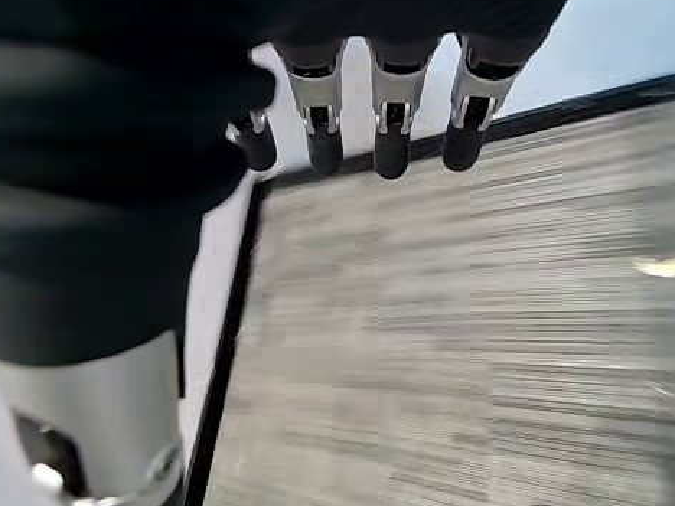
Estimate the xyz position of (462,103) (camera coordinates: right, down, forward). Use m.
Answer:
(0.043, -0.051, 0.158)

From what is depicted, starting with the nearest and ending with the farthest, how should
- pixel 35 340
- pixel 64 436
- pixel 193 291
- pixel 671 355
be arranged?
pixel 35 340 < pixel 64 436 < pixel 671 355 < pixel 193 291

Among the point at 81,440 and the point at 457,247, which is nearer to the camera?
the point at 81,440

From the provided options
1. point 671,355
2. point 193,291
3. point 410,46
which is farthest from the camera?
point 193,291

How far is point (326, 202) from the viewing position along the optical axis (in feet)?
3.01

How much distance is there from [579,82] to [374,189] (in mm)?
368

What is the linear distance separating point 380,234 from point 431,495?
431mm

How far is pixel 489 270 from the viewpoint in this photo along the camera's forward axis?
691 millimetres

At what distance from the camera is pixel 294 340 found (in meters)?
0.86

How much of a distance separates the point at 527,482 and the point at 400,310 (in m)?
0.31

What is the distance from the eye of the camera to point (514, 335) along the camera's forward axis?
2.105 ft

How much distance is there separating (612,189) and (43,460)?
708 mm

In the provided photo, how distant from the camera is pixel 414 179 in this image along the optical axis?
32.26 inches

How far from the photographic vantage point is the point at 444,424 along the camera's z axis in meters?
0.66

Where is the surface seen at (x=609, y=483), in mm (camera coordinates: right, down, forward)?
(330, 280, 527)

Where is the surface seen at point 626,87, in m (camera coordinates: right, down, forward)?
(0.405, -0.232, 0.637)

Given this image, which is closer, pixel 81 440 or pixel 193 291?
pixel 81 440

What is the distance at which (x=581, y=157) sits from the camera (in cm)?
66.8

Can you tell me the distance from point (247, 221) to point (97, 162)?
95.4cm

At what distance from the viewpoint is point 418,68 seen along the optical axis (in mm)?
158

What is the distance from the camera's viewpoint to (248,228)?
995mm

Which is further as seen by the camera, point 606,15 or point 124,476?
point 606,15

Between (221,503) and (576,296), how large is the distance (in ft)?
2.35
